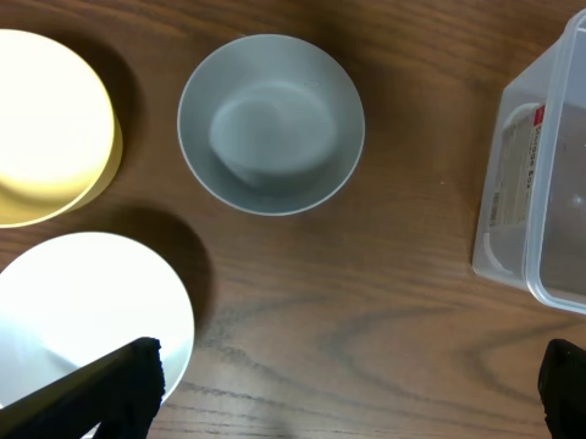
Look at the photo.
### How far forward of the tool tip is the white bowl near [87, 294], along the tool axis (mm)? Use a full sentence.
The along-axis distance from the fingertips to the white bowl near [87, 294] works out to 150 mm.

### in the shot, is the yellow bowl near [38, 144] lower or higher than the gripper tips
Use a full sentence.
The yellow bowl near [38, 144] is higher in the shot.

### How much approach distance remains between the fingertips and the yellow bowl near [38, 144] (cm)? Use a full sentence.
Along where the gripper points, the separation between its tips and the yellow bowl near [38, 144] is 19.9 cm.

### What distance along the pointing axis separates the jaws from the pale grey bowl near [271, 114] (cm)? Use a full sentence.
For the fingertips to be even with the pale grey bowl near [271, 114], the arm must advance 23.4 cm.

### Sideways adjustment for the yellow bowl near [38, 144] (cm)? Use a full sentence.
The lateral move that lines the hand up with the yellow bowl near [38, 144] is 21.5 cm to the left.

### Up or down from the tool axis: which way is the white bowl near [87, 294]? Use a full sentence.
To aim directly at the white bowl near [87, 294], the end effector must shift, in its own frame, down.

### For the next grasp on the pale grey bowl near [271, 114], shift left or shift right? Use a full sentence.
In this image, the pale grey bowl near [271, 114] sits on the gripper's left.

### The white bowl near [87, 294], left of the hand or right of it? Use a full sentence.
The white bowl near [87, 294] is positioned to the gripper's left.

